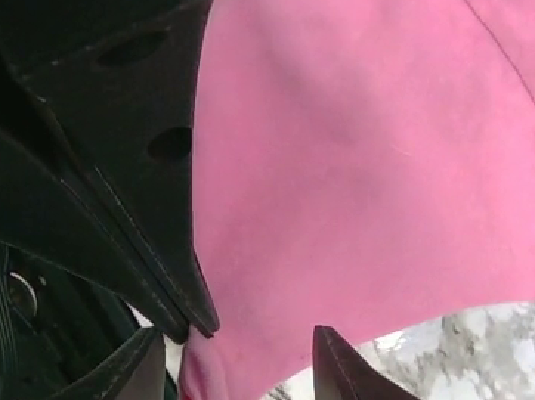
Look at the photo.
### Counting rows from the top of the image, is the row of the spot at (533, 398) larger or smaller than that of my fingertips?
larger

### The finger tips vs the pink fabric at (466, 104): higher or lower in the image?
lower

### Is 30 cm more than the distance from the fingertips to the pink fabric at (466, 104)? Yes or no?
yes

